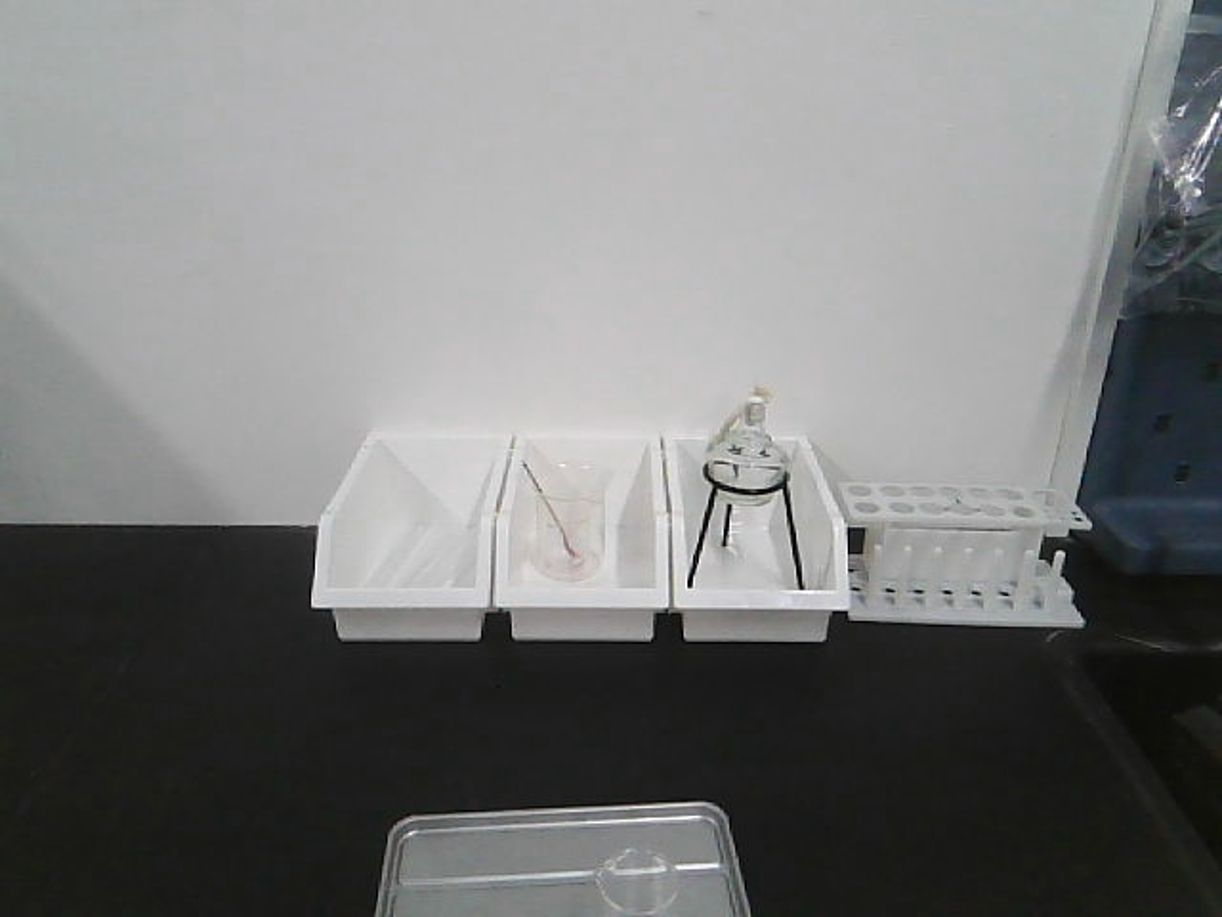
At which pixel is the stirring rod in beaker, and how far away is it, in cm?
(562, 530), 98.8 cm
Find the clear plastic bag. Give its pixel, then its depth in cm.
(1173, 268), 83.5 cm
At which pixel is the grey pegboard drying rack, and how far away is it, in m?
(1150, 495), 0.991 m
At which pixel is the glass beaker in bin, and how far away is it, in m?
(569, 491), 1.015 m
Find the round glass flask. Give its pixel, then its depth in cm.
(749, 465), 90.6 cm
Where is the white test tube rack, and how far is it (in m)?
(944, 553), 0.925 m
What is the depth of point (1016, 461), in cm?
102.3
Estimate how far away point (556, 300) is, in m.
0.948
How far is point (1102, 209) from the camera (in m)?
0.903
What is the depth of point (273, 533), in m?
1.054
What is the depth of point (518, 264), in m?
0.936
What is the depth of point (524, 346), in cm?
96.6
